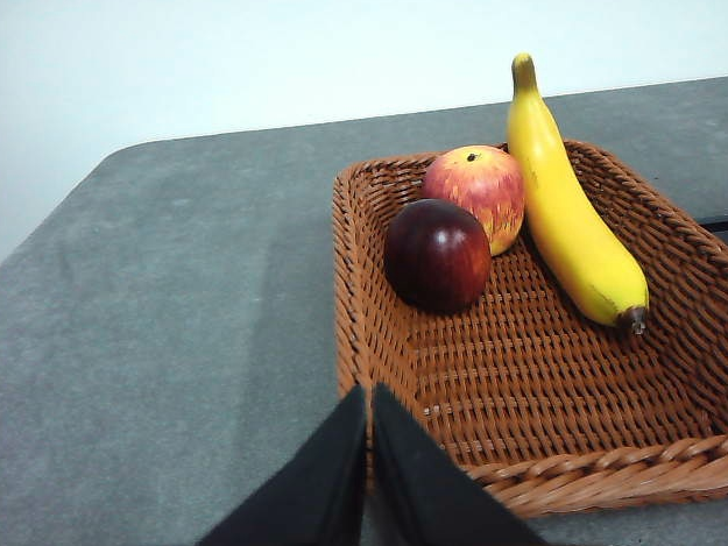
The z-distance from the camera to the surface at (504, 340) is 297 mm.
The surface at (40, 207) has a depth from the camera of 721 mm.
Between the surface at (614, 200) and the surface at (140, 413), the one lying at greater depth is the surface at (614, 200).
